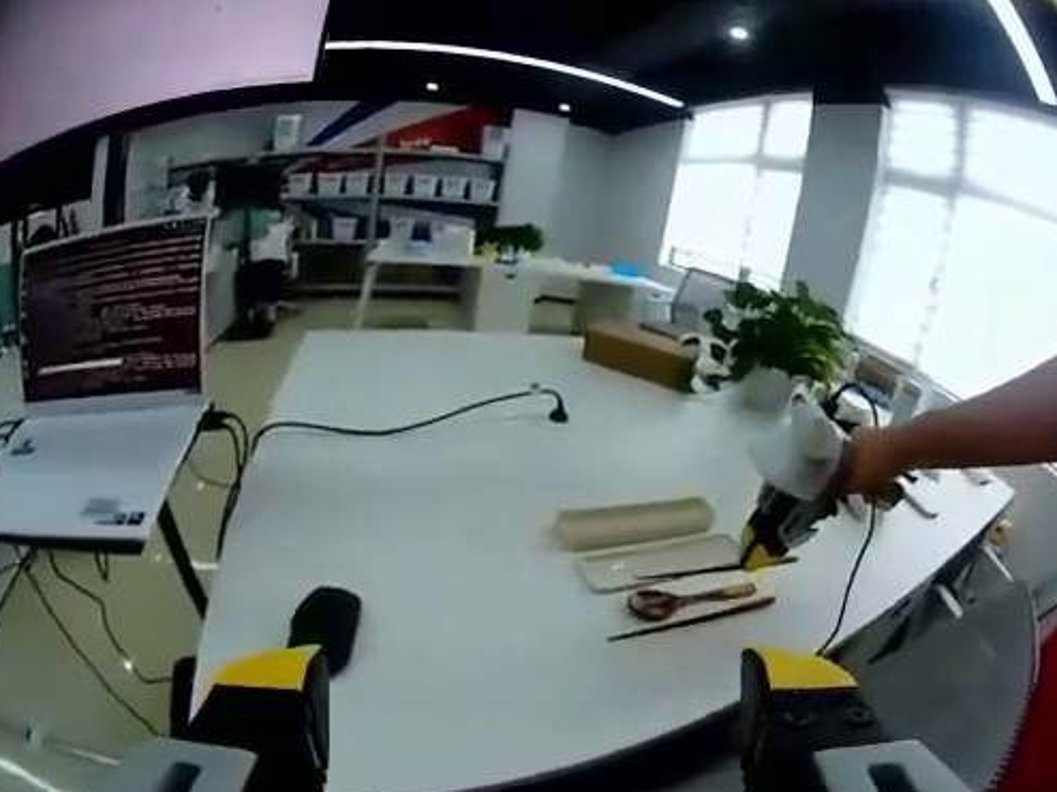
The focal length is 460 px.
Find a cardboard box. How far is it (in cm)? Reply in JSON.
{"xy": [623, 347], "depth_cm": 118.6}
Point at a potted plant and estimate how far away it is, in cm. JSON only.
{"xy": [775, 345], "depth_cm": 108.9}
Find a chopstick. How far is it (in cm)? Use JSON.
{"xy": [762, 602], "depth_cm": 49.9}
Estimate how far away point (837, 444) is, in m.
0.323
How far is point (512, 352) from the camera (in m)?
1.211
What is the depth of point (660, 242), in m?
4.553
